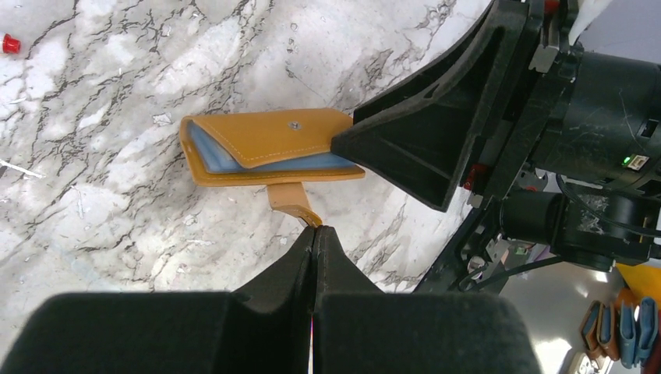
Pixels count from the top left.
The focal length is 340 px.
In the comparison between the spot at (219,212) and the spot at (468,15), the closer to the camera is the spot at (219,212).
